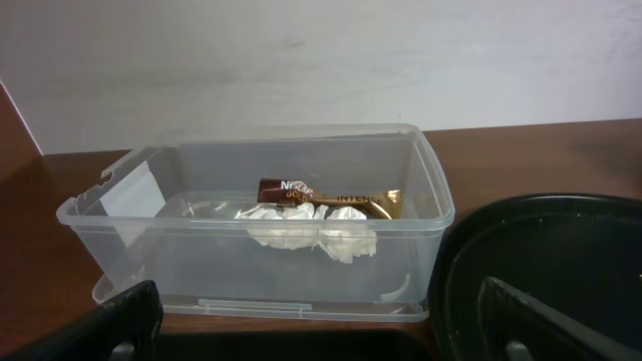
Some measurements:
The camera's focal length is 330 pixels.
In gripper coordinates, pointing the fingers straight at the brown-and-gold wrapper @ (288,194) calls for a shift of 3.8 cm to the left and 10.7 cm down.
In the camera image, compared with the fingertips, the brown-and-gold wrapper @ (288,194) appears higher.
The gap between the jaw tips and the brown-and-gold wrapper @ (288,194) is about 28.6 cm.
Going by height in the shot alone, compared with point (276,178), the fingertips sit lower.
